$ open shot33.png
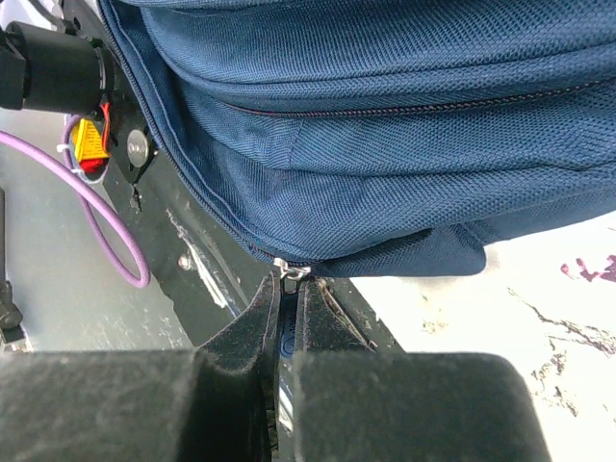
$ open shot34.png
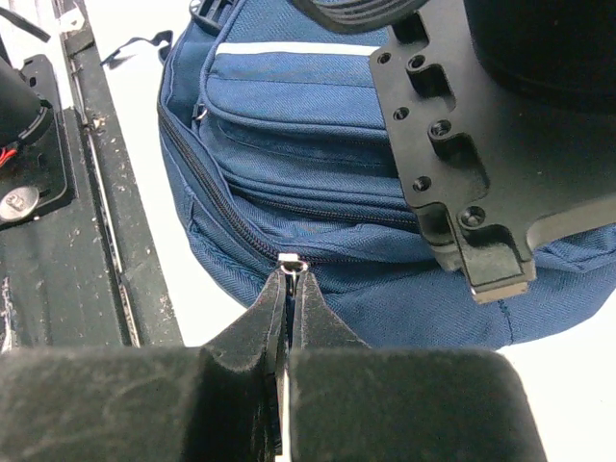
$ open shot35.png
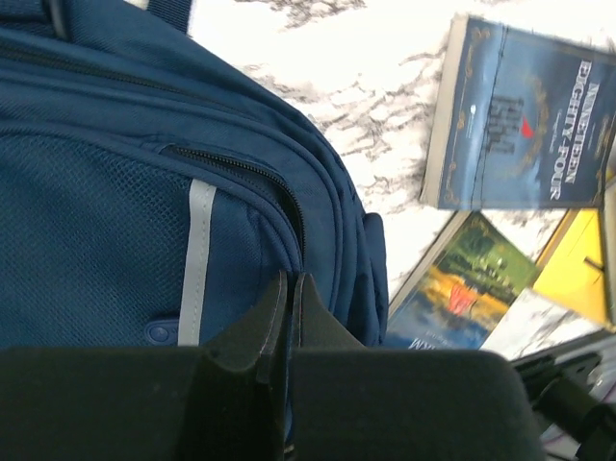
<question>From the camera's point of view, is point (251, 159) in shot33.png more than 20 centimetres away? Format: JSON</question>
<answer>{"result": false}</answer>
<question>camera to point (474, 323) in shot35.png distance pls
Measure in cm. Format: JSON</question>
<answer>{"result_cm": 40.2}</answer>
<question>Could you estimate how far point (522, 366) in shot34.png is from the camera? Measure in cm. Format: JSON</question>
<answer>{"result_cm": 17.1}</answer>
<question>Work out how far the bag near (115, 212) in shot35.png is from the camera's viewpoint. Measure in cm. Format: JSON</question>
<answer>{"result_cm": 15.6}</answer>
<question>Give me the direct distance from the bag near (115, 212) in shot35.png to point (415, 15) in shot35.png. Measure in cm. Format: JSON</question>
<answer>{"result_cm": 24.7}</answer>
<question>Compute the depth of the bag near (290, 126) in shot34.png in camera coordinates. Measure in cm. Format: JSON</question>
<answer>{"result_cm": 17.8}</answer>
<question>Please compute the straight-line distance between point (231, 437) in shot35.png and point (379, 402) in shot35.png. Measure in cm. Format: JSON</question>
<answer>{"result_cm": 3.1}</answer>
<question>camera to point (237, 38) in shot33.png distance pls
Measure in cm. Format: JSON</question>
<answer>{"result_cm": 12.8}</answer>
